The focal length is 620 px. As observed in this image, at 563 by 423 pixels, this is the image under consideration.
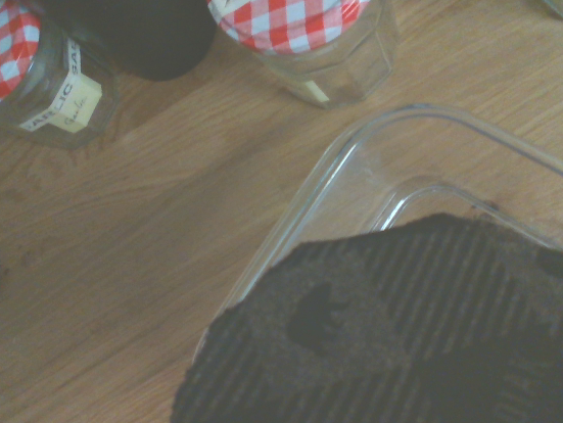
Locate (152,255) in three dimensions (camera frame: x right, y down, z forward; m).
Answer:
(-0.076, 0.026, 0.366)

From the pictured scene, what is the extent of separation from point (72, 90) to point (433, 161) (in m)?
0.21

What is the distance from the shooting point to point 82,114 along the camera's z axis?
374 millimetres

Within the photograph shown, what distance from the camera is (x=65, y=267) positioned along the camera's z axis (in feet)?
1.27

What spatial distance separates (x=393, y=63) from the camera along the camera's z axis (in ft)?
1.12

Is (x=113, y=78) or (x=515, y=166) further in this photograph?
(x=113, y=78)

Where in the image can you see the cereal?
[389, 343]

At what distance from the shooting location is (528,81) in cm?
31.4

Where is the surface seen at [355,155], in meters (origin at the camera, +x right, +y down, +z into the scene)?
(0.031, -0.024, 0.265)

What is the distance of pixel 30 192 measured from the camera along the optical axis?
409 mm

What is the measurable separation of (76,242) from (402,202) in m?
0.20

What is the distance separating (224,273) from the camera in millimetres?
348

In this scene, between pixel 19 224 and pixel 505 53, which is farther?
pixel 19 224

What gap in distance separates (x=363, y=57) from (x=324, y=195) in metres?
0.08

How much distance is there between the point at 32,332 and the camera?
0.38m

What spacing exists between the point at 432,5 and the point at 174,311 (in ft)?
0.73

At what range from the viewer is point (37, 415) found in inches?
14.51
